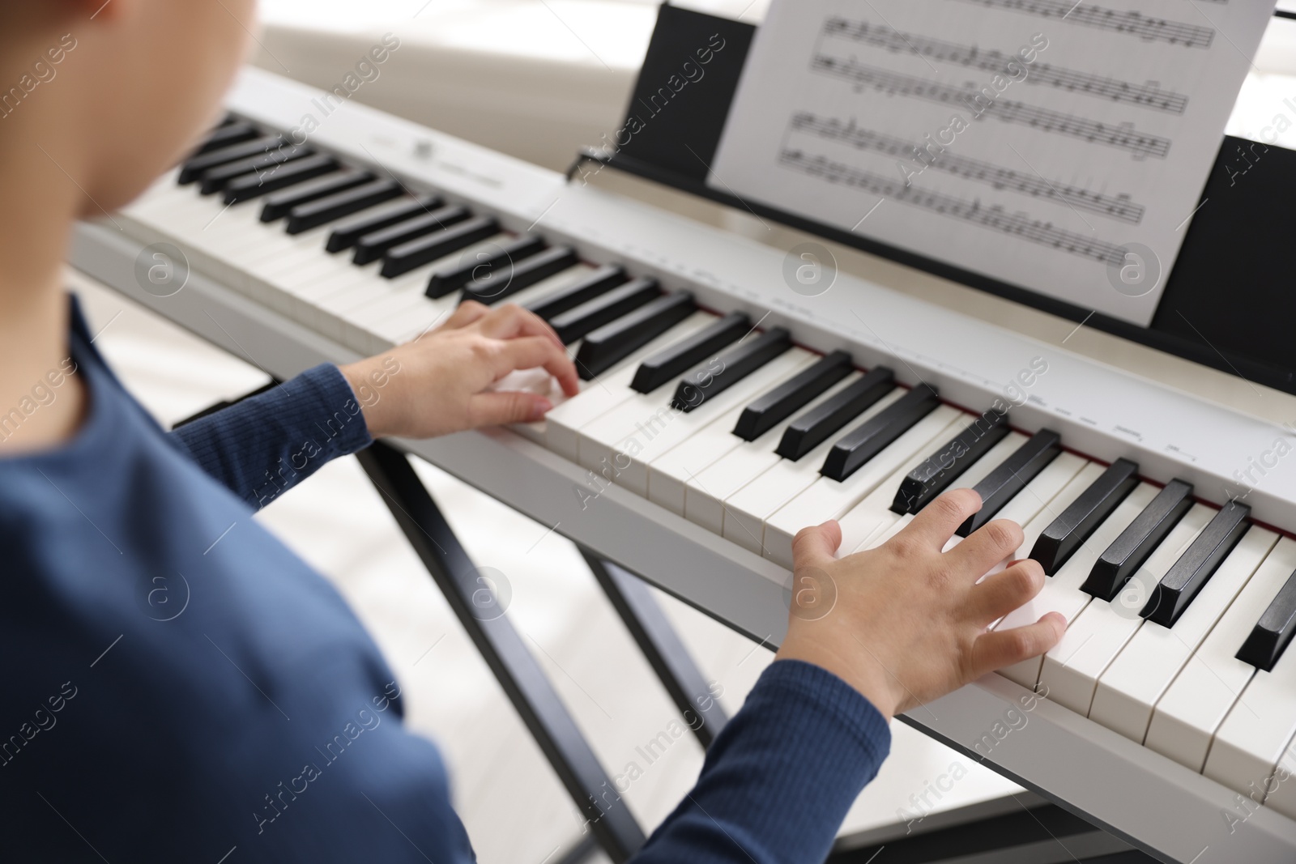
**The white piano key at pixel (667, 423) vs the ribbed sleeve cuff at pixel (824, 712), which is nearer the lens?**
the ribbed sleeve cuff

**Report the point-to-point distance between the white piano key at pixel (667, 423) and the ribbed sleeve cuff at pixel (824, 712). I need it in cm.**
approximately 22.5 cm

**Estimate the camera's range to the black piano key at pixel (1196, 565). I need it in cm.**
approximately 70.4 cm

